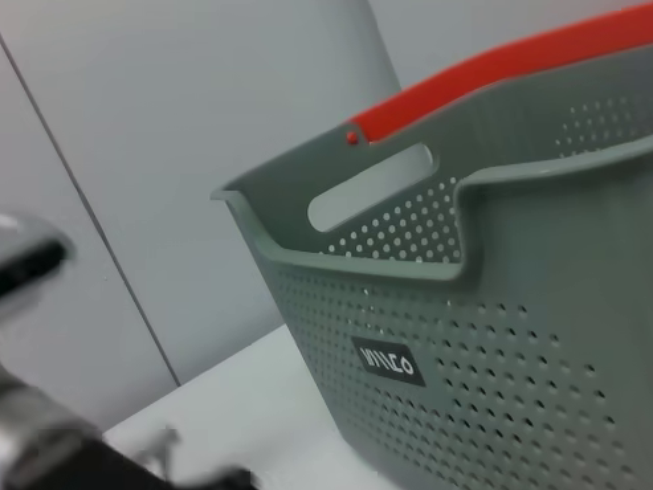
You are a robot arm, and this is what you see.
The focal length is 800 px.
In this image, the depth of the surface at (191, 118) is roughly 0.831m.
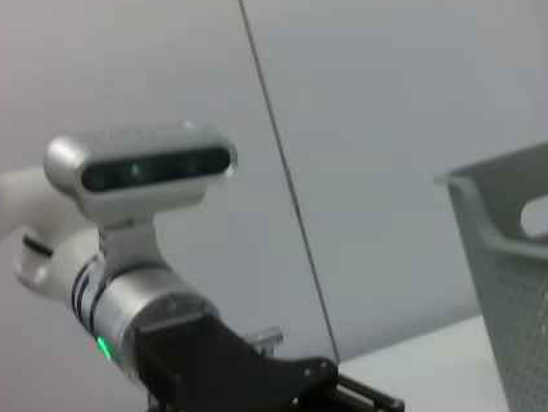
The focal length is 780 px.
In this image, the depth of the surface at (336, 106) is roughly 0.828m.
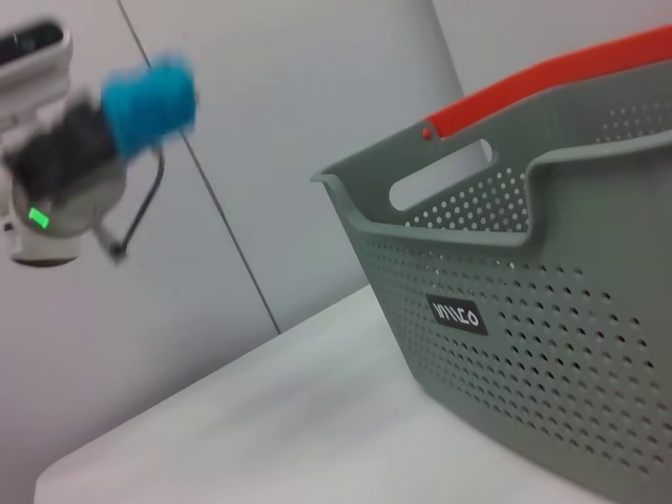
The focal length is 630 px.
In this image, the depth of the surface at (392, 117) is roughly 0.862m.
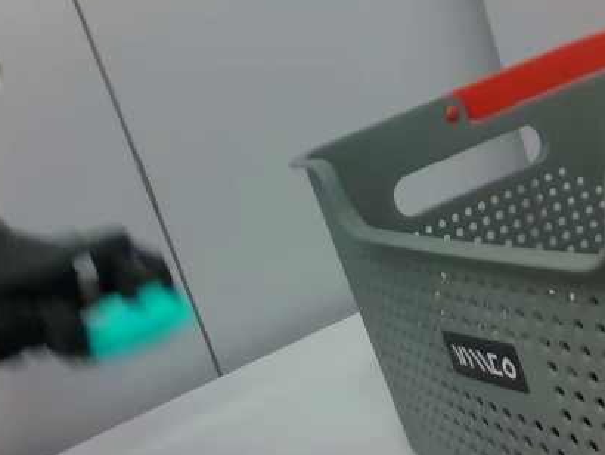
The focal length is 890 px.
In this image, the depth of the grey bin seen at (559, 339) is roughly 0.329m.
